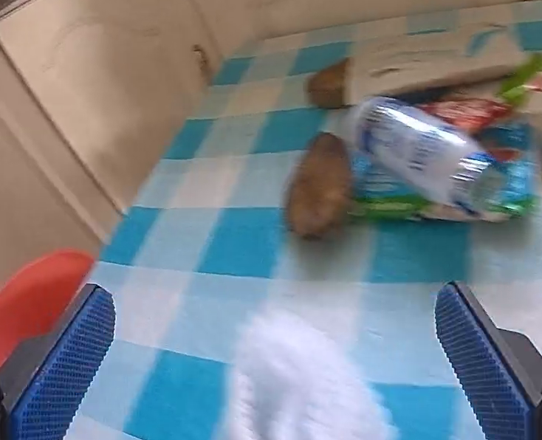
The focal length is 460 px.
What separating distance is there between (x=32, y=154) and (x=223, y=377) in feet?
2.304

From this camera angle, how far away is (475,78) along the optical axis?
0.924ft

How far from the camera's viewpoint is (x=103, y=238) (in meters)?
0.930

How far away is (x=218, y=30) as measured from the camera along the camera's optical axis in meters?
0.527

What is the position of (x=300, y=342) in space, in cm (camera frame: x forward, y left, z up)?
(16.4, -1.1, -4.5)

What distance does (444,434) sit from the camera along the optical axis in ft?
0.563

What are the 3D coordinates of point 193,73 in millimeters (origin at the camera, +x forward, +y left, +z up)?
(596, 107, 200)

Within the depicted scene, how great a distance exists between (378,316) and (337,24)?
369 mm

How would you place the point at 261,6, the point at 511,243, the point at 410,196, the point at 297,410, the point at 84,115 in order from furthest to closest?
the point at 84,115 → the point at 261,6 → the point at 410,196 → the point at 511,243 → the point at 297,410

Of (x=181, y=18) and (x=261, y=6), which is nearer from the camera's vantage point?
(x=261, y=6)

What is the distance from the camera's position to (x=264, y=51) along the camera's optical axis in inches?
18.99

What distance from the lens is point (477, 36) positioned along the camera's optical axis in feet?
0.990

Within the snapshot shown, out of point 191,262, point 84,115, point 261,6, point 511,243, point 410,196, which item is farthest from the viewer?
point 84,115

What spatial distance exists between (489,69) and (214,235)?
8.74 inches

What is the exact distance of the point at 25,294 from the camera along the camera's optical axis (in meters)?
0.500

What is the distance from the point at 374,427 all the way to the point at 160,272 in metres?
0.197

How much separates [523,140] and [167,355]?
24.9 cm

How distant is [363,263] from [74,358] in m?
0.183

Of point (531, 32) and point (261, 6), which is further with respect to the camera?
point (261, 6)

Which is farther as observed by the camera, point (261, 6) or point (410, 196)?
point (261, 6)

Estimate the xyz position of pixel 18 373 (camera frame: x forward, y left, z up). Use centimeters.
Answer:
(7.8, 5.0, -3.2)

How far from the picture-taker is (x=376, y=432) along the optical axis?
14.3 cm

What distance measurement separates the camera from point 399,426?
0.599 feet
